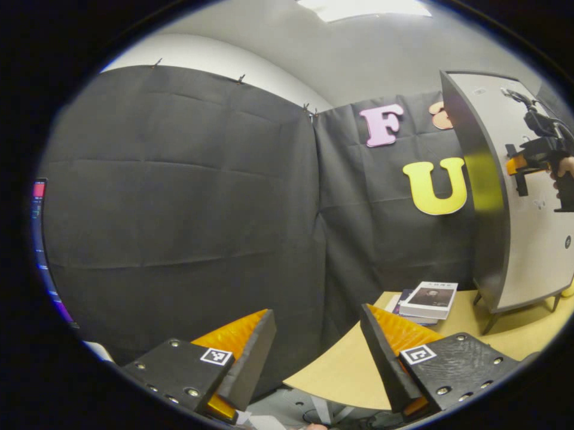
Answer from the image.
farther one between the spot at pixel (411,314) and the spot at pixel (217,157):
the spot at pixel (217,157)
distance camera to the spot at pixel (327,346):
1.03 metres
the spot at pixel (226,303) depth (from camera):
0.67 metres
